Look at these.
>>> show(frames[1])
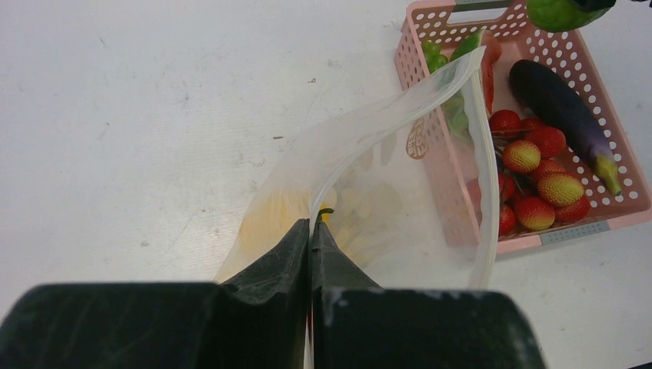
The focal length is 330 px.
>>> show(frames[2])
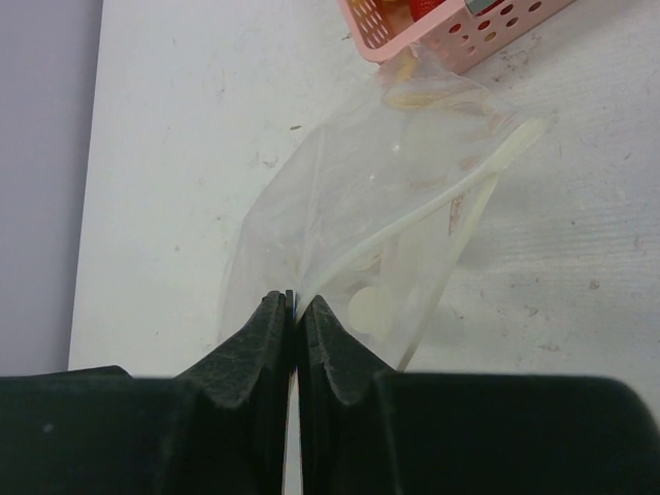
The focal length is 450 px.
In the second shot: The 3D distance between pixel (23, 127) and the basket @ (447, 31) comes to 59 centimeters.
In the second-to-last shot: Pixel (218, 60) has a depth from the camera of 43 centimeters.
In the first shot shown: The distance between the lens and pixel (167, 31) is 43 centimeters.
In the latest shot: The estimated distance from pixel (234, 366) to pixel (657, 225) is 27 centimeters.
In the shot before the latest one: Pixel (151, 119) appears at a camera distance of 40 centimeters.
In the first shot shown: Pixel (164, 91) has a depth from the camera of 41 centimeters.
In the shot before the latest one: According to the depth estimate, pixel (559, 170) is 36 centimeters from the camera.
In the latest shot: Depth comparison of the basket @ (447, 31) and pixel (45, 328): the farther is pixel (45, 328).
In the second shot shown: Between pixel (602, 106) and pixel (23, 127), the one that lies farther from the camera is pixel (23, 127).
